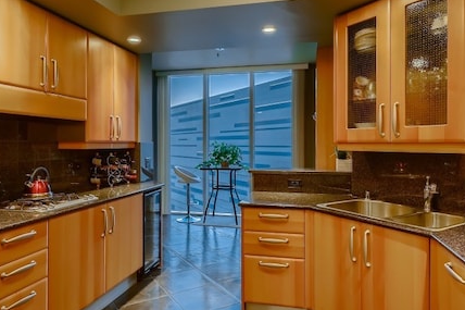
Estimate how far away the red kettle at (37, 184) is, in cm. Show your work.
Opposite edges: (38, 166), (38, 198)
True size ≈ 24.2 cm
Size in pixels = 198 − 166 = 32 px
Focal length ≈ 350 px
Distance = focal length × true size / size in pixels = 350 × 24.2 / 32 = 264.7 cm
